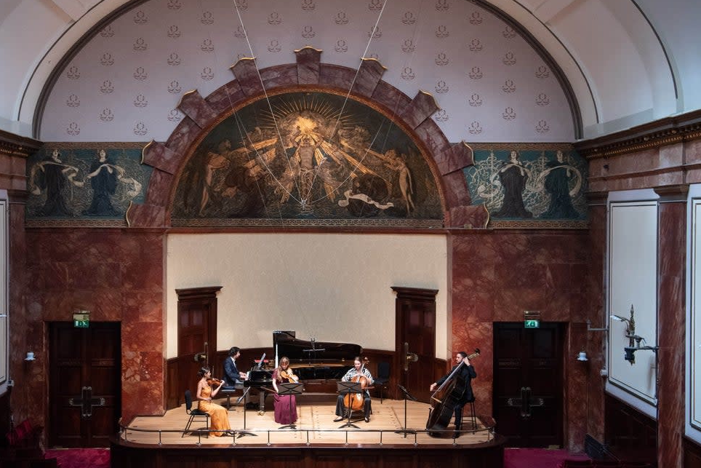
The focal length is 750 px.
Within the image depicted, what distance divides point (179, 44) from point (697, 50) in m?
10.3

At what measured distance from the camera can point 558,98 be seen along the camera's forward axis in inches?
661

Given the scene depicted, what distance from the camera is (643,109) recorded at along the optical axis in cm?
1441

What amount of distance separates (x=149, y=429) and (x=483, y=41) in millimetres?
10831

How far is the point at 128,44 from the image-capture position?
16.2m

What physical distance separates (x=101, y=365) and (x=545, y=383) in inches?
396

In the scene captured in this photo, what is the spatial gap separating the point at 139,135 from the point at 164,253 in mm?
2700

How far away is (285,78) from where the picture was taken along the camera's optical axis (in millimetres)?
16297

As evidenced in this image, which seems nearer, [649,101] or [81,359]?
[649,101]

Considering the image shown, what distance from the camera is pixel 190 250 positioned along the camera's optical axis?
17.7 meters

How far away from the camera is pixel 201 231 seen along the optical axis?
17356 millimetres

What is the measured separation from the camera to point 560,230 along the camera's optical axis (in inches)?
660

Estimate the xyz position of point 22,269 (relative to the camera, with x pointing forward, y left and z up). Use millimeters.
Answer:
(16097, 7158, -781)

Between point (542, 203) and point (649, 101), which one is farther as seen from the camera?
point (542, 203)

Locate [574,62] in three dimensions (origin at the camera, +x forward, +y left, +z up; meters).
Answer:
(15.94, -4.74, 3.63)

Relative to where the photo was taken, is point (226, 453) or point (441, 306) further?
point (441, 306)

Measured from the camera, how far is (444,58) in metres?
16.6

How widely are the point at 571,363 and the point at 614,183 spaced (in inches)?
163

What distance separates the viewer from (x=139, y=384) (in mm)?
16405

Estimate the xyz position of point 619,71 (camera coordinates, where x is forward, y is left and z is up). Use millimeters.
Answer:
(14729, -5241, 3162)

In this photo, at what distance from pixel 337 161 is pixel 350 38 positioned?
2.86 m
